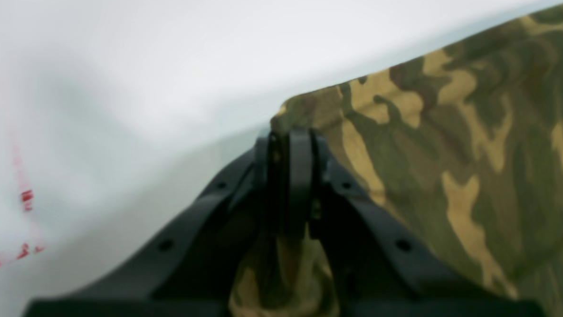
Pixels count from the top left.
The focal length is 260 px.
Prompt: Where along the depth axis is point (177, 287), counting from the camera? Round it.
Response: It's roughly 0.06 m from the lens.

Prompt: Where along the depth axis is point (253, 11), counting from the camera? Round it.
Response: It's roughly 0.17 m from the lens.

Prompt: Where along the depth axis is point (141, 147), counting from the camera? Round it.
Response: It's roughly 0.18 m from the lens.

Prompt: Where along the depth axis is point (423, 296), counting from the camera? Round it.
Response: It's roughly 0.05 m from the lens.

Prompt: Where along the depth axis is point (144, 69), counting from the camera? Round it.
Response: It's roughly 0.18 m from the lens.

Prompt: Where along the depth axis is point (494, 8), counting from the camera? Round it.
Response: It's roughly 0.15 m from the lens.

